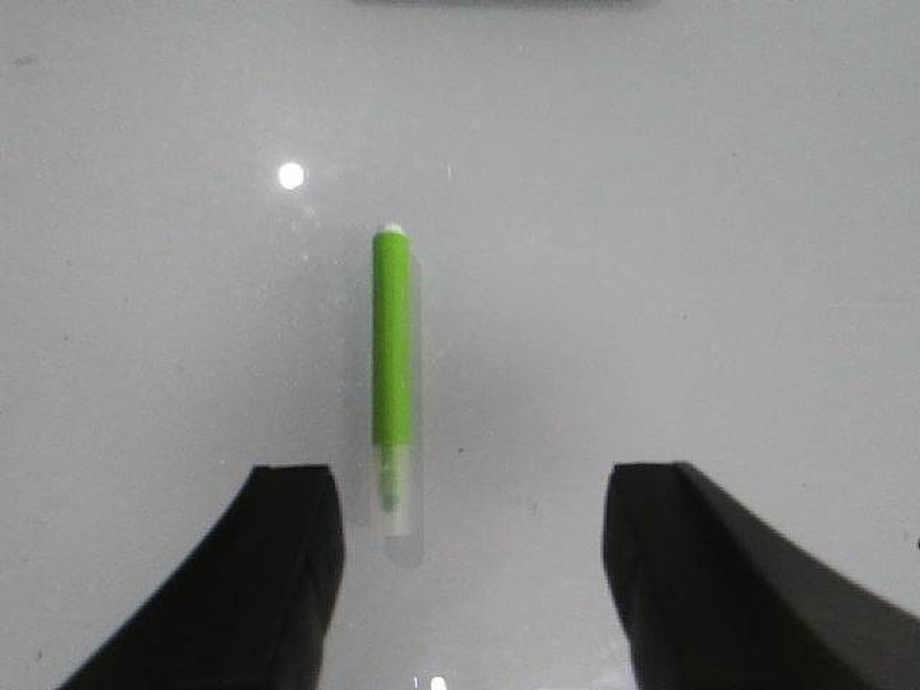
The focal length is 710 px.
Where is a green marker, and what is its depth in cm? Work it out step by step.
Pixel: (391, 243)
Opposite edges: (392, 224), (392, 512)
Apparent size = 512 - 224 = 288 px
Actual size ≈ 12.3 cm
Depth = focal length × actual size / apparent size = 710 × 12.3 / 288 = 30.3 cm
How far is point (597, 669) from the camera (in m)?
0.271
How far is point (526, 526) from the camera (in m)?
0.286
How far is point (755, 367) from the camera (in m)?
0.302
